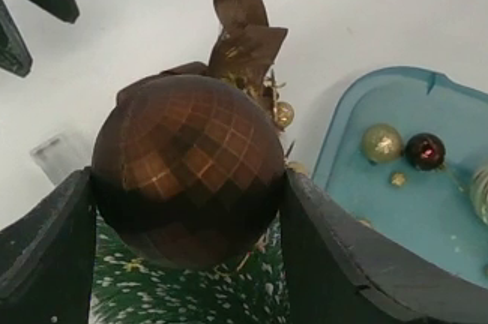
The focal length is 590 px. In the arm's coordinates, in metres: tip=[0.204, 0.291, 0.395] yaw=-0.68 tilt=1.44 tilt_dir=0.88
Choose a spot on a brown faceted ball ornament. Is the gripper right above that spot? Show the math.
Brown faceted ball ornament: at (189, 156)
Where the gripper would land: (189, 182)
Offset right in the picture ≈ -0.002 m
Offset up in the picture ≈ -0.003 m
Picture right, in the arm's axes = (cos(yaw), sin(yaw)) = (cos(-0.68), sin(-0.68)) = (0.778, -0.629)
Picture up, in the arm's axes = (-sin(yaw), cos(yaw)) = (0.629, 0.778)
Move = offset right · picture right + offset up · picture up = -0.002 · (0.778, -0.629) + (-0.003) · (0.629, 0.778) = (-0.003, -0.001) m
Target = tip + move = (0.204, 0.291) + (-0.003, -0.001) = (0.201, 0.290) m
Length of the move = √((-0.003)² + (-0.001)²) = 0.003 m
Lined up (within 0.02 m)? 0.003 < 0.02, so yes
